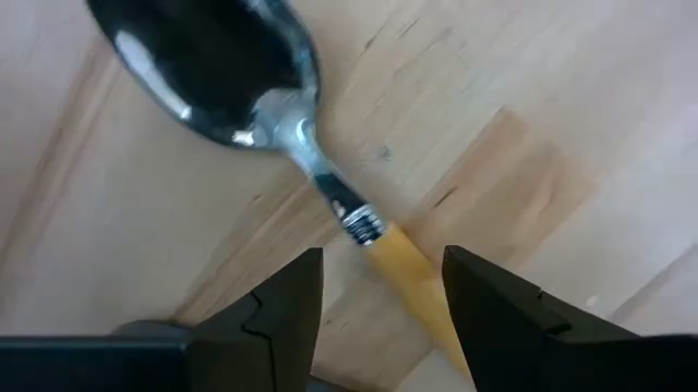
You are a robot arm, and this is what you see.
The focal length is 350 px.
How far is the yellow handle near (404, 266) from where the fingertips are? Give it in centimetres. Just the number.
0.7

